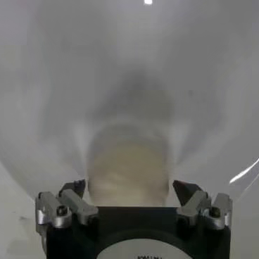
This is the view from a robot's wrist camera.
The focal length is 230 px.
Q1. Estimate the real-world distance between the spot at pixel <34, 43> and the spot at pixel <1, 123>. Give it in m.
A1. 0.082 meters

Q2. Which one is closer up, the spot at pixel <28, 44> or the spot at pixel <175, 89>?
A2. the spot at pixel <28, 44>

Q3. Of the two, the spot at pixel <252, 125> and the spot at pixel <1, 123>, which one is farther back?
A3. the spot at pixel <252, 125>

